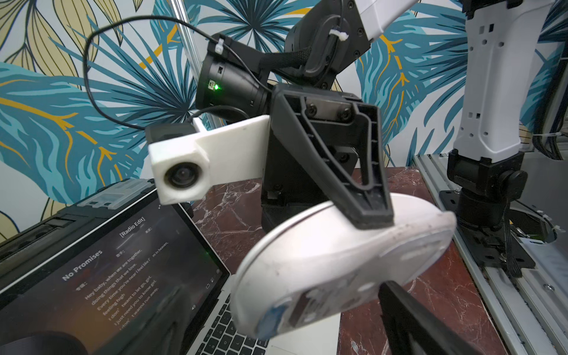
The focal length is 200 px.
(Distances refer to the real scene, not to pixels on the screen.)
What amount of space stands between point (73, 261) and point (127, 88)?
48.7 centimetres

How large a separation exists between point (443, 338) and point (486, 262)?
0.388m

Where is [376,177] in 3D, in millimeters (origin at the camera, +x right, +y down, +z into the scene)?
(43, 0, 91)

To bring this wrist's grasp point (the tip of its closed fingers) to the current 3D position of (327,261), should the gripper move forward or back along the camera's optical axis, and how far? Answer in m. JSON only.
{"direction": "back", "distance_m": 0.028}

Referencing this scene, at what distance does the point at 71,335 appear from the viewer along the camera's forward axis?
212mm

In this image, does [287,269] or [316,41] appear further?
[316,41]

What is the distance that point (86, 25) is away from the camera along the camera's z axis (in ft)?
1.542

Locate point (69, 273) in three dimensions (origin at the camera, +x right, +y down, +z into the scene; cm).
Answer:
(-24.0, 10.1, 22.2)

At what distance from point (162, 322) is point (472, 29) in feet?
1.404

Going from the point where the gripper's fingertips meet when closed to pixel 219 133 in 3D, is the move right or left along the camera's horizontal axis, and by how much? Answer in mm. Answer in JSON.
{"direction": "left", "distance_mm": 42}

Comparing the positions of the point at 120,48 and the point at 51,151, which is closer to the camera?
the point at 51,151

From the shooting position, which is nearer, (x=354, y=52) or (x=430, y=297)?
(x=354, y=52)

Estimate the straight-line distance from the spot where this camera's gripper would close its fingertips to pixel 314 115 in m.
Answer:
0.088

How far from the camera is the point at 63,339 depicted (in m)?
0.208

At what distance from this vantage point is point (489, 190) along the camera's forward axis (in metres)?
0.320

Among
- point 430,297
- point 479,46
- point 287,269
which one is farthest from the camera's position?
point 430,297

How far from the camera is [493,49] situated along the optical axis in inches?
9.91

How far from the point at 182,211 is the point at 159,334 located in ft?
0.997

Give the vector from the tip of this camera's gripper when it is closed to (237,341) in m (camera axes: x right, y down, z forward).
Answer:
(-0.069, 0.177, 0.198)

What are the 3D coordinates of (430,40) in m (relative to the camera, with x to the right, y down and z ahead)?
(0.391, -0.338, 0.528)

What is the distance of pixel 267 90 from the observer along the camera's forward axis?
0.643ft

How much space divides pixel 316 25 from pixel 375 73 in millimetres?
511

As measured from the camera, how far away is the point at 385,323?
90mm

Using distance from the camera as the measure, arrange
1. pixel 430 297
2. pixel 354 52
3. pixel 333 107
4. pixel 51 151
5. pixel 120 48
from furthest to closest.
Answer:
pixel 120 48 > pixel 51 151 > pixel 430 297 > pixel 354 52 > pixel 333 107

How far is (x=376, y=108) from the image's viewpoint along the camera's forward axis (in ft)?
0.397

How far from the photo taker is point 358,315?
0.985 ft

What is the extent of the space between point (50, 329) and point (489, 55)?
586 mm
